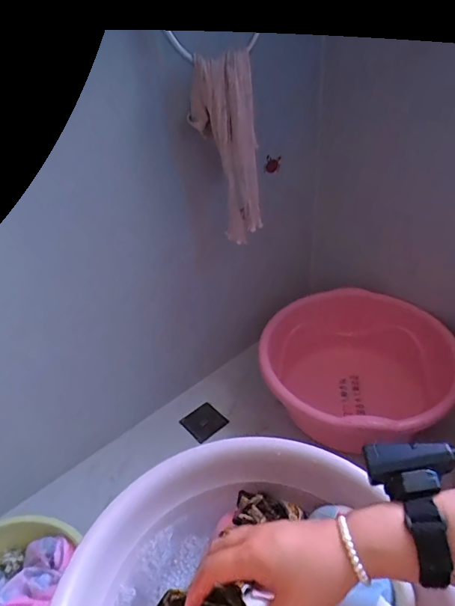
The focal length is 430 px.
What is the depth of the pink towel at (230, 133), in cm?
82.8
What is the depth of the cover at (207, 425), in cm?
114.6
